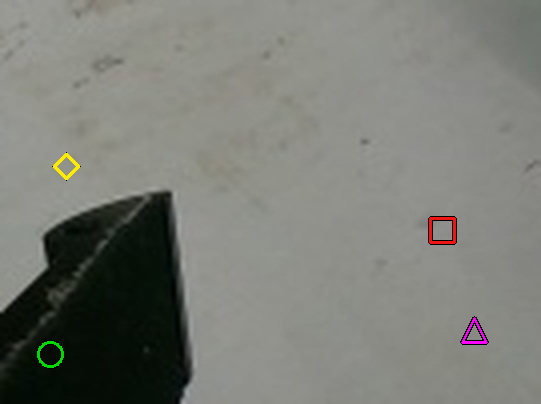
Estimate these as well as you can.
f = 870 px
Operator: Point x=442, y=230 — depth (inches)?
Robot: about 8.2 inches
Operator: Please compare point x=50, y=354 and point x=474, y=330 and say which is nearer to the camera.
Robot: point x=50, y=354
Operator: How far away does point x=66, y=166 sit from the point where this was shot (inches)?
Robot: about 9.5 inches
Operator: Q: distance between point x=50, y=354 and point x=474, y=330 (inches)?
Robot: about 5.1 inches
